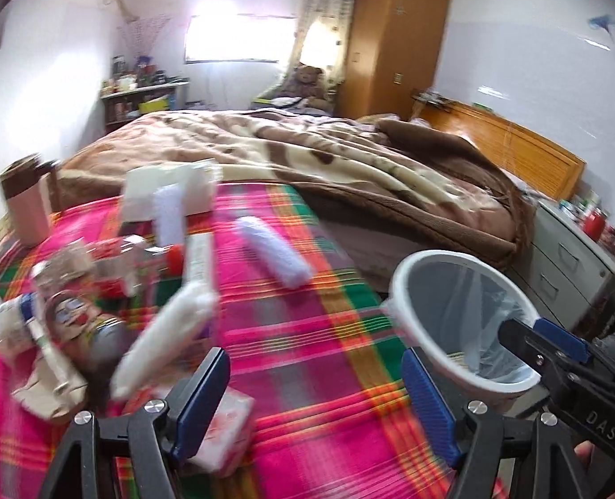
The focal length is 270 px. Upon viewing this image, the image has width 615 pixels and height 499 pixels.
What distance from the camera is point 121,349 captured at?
161 mm

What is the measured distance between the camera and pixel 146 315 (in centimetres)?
21.8

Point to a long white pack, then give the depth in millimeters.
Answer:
(163,328), 145 millimeters

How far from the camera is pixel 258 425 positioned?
0.157 m

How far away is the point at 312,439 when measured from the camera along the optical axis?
6.03 inches

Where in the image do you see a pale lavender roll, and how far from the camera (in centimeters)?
[274,253], 27.3 centimeters

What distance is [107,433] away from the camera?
0.173 ft

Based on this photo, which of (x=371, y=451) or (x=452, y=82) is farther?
(x=452, y=82)

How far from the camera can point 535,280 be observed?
74.0 cm

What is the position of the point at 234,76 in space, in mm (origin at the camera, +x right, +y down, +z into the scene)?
(-682, -1640, 2133)

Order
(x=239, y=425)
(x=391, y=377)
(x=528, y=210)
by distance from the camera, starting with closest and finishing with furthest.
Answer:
1. (x=239, y=425)
2. (x=391, y=377)
3. (x=528, y=210)

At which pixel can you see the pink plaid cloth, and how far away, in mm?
[319, 337], 230 mm

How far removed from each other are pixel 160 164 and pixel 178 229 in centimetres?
51.2

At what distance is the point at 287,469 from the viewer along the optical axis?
132 mm

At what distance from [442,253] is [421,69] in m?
2.069

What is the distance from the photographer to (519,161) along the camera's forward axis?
1059 mm

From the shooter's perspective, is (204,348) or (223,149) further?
(223,149)

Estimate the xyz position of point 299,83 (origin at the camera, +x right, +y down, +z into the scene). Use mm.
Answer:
(-83, -1530, 2180)

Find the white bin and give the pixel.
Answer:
[412, 310]

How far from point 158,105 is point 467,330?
2421mm

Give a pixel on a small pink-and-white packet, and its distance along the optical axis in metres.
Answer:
(225, 430), 0.122 metres

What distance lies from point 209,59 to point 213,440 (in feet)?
9.092

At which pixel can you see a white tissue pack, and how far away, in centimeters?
(167, 186), 31.2 centimeters
